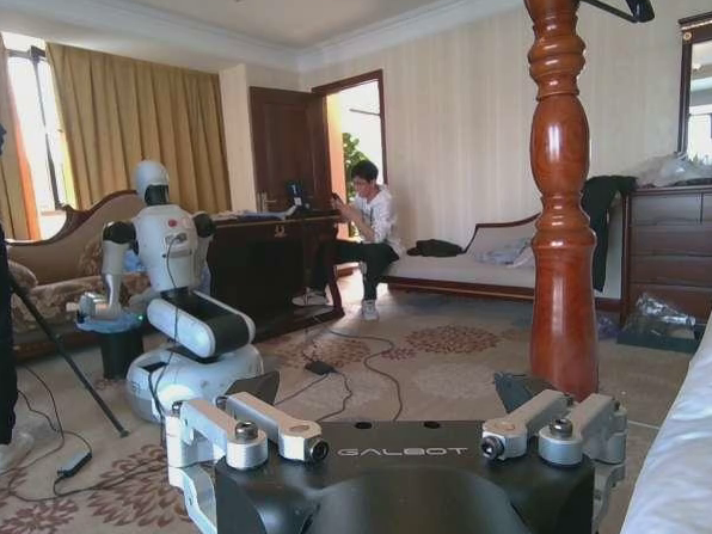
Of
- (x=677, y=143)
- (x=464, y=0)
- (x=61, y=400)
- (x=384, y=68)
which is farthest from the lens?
(x=384, y=68)

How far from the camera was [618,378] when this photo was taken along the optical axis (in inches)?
85.63

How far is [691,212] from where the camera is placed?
2644mm

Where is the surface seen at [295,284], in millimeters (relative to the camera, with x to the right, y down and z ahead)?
(-432, 130, 3399)

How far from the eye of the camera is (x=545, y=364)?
0.690 meters

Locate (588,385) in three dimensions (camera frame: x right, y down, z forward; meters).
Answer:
(0.338, 0.172, 0.675)

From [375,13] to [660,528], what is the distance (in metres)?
4.435

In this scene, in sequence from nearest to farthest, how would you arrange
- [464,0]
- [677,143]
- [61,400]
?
[61,400]
[677,143]
[464,0]

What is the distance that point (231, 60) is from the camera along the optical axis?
4.473m

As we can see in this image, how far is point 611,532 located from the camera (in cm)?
118.8

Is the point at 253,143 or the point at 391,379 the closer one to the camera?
the point at 391,379

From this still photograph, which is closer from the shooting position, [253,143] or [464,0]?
[464,0]

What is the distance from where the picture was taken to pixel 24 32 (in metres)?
3.564

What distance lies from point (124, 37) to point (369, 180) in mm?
2299

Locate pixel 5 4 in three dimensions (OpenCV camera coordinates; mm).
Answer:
(-2278, -1710, 3107)

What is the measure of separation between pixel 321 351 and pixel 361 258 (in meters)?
0.998

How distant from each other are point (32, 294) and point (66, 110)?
6.449ft

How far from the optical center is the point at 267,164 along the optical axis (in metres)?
4.635

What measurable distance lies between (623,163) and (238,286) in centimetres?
275.2

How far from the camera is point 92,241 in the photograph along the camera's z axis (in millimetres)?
3672

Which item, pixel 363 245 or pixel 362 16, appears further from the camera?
pixel 362 16

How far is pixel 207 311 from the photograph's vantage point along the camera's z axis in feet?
6.920

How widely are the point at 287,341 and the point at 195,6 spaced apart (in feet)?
9.068
